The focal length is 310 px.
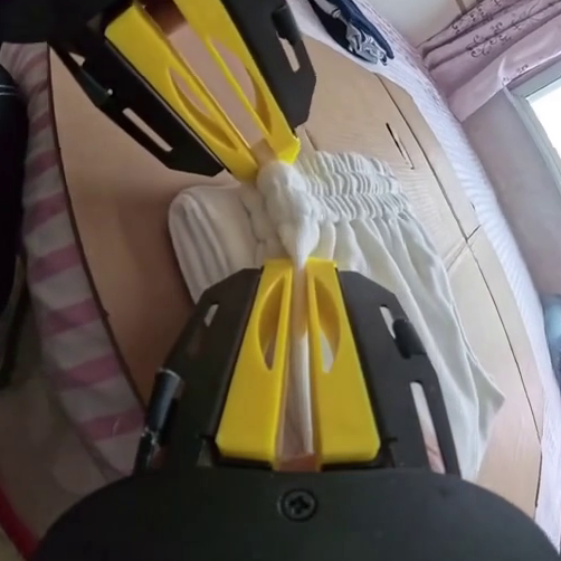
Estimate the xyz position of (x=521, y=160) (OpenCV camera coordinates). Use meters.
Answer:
(2.165, -1.062, 2.180)

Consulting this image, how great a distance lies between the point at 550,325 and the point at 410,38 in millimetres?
2619

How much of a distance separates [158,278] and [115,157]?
0.374 feet

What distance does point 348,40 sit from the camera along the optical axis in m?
0.942

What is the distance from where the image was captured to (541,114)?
2.076 meters

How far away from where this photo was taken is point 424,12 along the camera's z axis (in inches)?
70.31

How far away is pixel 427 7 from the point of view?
1.738 meters

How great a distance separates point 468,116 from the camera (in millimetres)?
2317

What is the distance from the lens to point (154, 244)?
24.1 centimetres

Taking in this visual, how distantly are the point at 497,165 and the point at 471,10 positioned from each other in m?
1.451

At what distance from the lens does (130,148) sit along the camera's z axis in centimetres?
24.7

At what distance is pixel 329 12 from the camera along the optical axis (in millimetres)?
875

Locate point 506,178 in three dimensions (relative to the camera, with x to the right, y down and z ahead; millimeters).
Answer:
(2055, -912, 2300)

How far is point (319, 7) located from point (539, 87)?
8.842ft

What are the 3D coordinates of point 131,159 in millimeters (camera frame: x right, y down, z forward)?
(-132, -104, 246)

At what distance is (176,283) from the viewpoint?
9.57 inches

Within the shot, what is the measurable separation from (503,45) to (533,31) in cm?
31.5

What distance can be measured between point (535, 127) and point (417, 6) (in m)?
1.536
